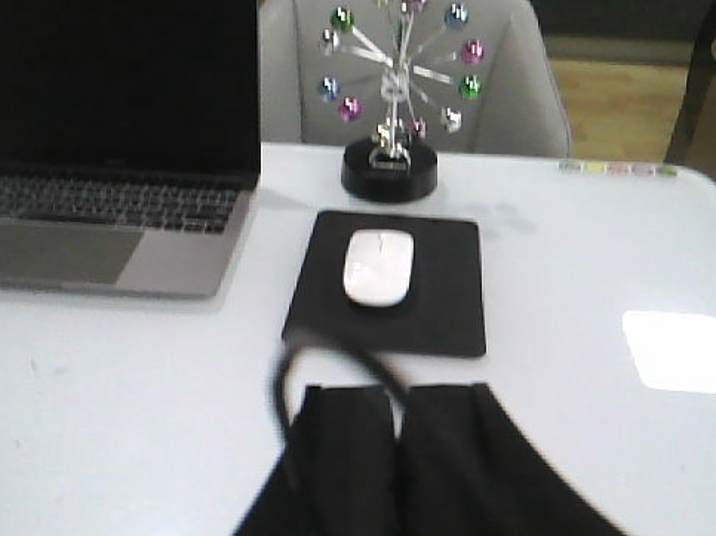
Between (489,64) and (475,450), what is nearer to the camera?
(475,450)

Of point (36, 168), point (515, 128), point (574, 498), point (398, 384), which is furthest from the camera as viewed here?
point (515, 128)

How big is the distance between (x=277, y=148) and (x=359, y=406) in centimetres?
77.2

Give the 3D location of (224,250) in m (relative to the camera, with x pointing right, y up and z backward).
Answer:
(-0.121, 0.016, -0.670)

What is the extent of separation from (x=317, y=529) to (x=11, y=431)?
0.490 metres

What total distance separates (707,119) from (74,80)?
1.336m

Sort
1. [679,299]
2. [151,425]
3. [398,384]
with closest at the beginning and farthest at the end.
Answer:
1. [398,384]
2. [151,425]
3. [679,299]

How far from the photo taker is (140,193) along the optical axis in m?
0.746

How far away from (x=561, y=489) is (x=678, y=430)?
49.4 centimetres

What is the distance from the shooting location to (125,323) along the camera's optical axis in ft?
1.974

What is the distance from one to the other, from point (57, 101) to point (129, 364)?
0.344 m

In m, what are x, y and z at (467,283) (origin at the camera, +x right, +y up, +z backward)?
(0.099, -0.014, -0.653)

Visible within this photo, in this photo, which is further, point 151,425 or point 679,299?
point 679,299

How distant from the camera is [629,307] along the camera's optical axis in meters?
0.636

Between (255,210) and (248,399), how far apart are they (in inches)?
10.11

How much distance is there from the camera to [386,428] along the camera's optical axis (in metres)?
0.106

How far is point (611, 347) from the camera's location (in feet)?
1.951

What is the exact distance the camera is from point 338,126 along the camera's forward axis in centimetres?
102.9

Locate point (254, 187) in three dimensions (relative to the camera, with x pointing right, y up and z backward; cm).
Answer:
(-10.8, 8.5, -76.6)

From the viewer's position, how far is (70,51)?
28.99 inches

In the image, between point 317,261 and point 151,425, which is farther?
point 317,261

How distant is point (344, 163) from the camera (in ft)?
2.550

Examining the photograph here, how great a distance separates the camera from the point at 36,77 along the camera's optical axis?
753 mm
